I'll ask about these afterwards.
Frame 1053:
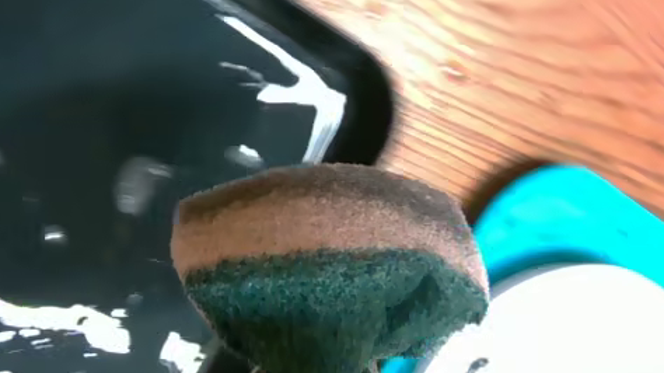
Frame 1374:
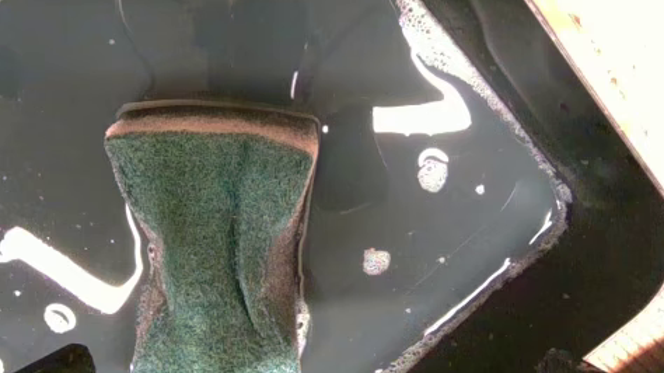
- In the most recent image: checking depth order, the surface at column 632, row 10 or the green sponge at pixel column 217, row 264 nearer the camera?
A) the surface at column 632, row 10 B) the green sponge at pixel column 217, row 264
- B) the green sponge at pixel column 217, row 264
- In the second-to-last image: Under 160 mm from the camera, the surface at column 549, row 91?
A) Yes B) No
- B) No
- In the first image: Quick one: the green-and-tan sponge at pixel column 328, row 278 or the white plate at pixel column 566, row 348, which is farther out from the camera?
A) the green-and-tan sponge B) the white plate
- B) the white plate
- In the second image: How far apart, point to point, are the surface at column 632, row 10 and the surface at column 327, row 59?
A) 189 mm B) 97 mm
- B) 97 mm
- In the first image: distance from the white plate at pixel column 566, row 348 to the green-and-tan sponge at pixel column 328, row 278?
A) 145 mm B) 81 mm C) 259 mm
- C) 259 mm
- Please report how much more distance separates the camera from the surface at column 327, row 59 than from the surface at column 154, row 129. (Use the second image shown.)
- 21 mm
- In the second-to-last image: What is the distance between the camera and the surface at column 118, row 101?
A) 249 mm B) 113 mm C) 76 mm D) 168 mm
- D) 168 mm
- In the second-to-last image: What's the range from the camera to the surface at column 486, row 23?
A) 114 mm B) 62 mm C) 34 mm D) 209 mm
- D) 209 mm
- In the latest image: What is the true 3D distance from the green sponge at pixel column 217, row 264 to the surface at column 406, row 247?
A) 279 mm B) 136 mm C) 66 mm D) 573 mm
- C) 66 mm
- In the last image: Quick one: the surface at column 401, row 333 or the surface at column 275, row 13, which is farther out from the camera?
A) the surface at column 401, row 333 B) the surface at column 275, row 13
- A) the surface at column 401, row 333
